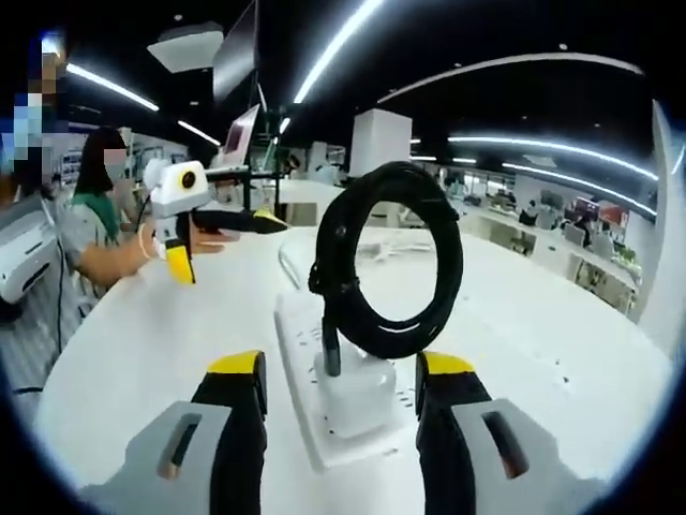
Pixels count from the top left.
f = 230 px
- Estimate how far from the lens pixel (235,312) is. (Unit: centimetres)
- I'd estimate 25.8 cm.
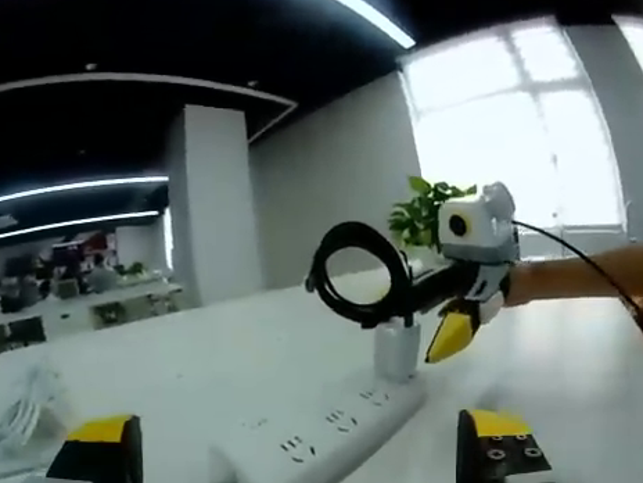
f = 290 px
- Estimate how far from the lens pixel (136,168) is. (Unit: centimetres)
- I'd estimate 389.5 cm.
